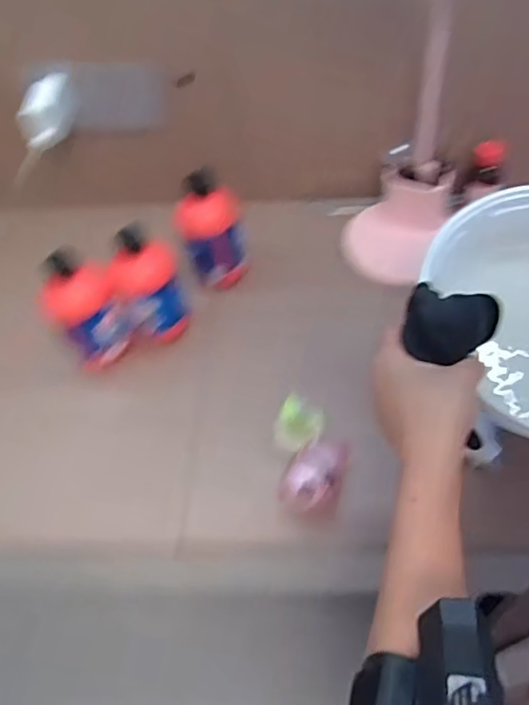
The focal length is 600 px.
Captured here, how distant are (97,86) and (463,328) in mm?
549

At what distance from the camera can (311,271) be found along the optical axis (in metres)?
0.758

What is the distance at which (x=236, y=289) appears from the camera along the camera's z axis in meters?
0.756

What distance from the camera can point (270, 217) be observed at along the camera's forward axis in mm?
774

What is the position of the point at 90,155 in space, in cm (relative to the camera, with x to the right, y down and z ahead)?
(-24.3, -27.7, 81.7)

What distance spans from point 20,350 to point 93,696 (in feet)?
3.173

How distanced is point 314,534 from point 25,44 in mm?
630

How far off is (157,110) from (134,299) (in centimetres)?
26.2

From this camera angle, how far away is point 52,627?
5.317ft

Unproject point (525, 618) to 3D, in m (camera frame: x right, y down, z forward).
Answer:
(0.382, 0.385, 0.905)

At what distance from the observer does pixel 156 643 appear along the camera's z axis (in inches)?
66.53

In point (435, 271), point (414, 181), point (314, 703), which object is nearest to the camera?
point (435, 271)

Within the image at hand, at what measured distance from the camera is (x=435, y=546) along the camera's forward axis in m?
0.347

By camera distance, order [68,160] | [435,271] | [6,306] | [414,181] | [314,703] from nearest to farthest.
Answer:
[435,271] < [414,181] < [68,160] < [6,306] < [314,703]

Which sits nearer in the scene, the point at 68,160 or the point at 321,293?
the point at 321,293

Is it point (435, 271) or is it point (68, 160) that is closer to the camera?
point (435, 271)

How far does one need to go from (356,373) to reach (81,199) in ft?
1.638

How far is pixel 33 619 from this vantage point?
1586mm

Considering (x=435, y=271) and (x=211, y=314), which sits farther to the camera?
(x=211, y=314)

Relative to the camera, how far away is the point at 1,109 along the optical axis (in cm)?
75.9

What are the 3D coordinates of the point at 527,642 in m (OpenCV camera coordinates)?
(0.384, 0.418, 0.906)

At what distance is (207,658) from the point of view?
169.3 centimetres

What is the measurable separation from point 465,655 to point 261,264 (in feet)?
1.778
